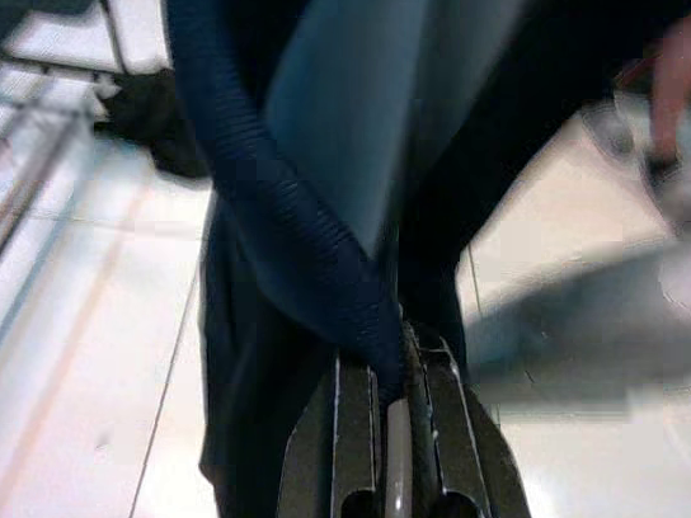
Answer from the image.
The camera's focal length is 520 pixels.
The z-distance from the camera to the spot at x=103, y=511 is 28 in.
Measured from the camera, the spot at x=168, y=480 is 30 in away.
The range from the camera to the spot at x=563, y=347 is 13 in.
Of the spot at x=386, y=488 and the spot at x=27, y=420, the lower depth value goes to the spot at x=386, y=488.
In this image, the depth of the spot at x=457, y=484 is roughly 3 in.
